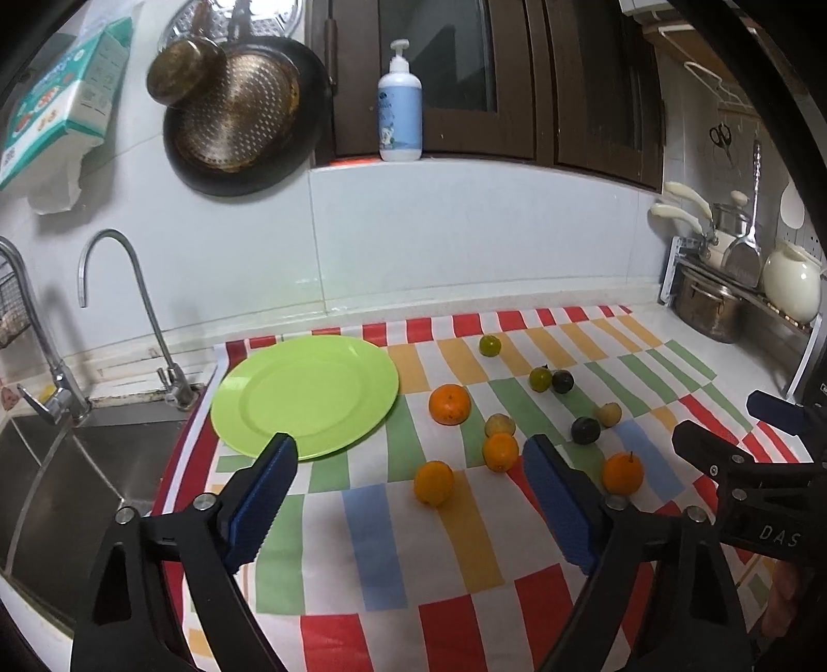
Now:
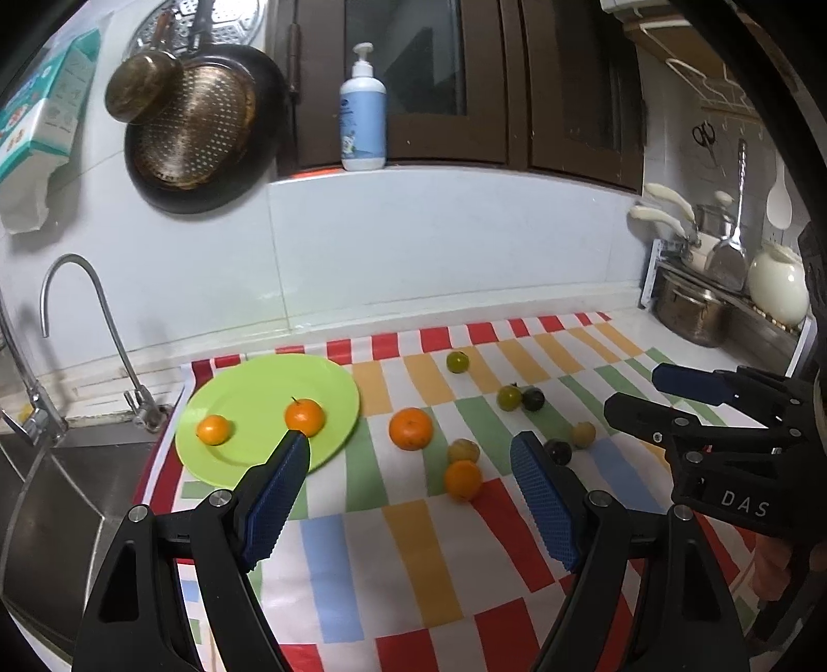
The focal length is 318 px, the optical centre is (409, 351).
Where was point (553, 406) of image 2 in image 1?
[581, 389]
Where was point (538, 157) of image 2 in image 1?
[563, 154]
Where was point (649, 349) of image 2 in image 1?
[668, 341]
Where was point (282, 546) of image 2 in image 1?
[323, 516]
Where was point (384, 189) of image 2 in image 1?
[420, 180]
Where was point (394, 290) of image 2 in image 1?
[428, 276]
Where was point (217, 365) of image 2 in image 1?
[252, 345]
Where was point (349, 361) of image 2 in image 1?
[385, 343]
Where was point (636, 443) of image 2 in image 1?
[658, 425]
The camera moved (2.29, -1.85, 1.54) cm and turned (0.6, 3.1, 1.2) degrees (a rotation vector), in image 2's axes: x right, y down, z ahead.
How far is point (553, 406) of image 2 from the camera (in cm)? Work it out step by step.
Match in image 1: (581, 389)
Lens distortion: too large to triangulate
Depth: about 33.7 cm
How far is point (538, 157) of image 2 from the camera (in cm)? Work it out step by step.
Match in image 1: (563, 154)
Lens distortion: too large to triangulate
Depth: about 44.6 cm
